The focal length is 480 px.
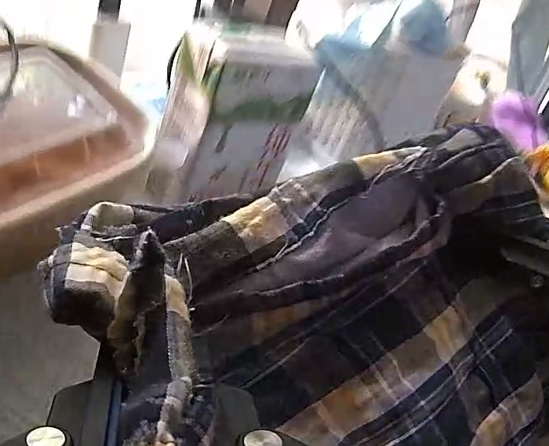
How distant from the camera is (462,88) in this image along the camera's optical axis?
1.326 feet

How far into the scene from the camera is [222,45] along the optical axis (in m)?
0.205

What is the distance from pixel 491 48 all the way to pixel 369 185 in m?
1.928

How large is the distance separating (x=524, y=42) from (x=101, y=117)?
178.7 centimetres

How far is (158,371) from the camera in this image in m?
0.095

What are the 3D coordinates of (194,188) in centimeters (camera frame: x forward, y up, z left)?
(24.2, 1.8, 4.1)

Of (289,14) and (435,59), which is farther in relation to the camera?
(289,14)

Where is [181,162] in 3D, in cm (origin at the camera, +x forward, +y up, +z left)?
(23.2, 3.0, 4.5)

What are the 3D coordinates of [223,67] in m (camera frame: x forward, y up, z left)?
(0.201, 0.068, 0.020)

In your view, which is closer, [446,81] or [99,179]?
[99,179]

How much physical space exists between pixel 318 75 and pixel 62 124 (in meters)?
0.127

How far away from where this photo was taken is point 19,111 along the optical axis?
182 mm

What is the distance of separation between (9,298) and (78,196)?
0.056 meters

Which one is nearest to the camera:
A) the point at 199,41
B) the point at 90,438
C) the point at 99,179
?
the point at 90,438

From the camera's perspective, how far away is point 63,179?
6.97 inches

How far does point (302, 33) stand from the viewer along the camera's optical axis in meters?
0.333

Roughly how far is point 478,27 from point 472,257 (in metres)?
1.975

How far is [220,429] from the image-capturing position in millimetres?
87

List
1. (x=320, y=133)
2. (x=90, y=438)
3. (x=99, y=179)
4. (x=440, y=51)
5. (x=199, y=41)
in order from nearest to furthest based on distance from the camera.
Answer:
1. (x=90, y=438)
2. (x=99, y=179)
3. (x=199, y=41)
4. (x=440, y=51)
5. (x=320, y=133)

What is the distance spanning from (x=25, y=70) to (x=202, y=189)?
10.9cm

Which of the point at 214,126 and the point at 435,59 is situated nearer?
the point at 214,126

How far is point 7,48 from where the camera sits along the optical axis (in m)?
0.204

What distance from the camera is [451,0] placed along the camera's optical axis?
185.4cm
